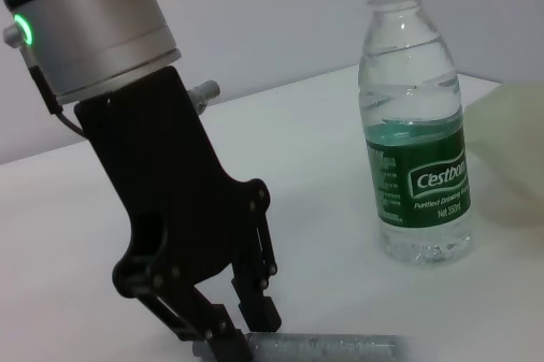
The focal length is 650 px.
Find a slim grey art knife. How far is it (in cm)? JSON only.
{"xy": [323, 350], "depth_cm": 34.8}
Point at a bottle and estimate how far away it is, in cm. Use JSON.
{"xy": [420, 133], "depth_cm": 37.1}
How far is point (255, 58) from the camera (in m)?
0.879
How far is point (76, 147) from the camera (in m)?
0.783
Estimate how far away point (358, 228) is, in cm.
47.8
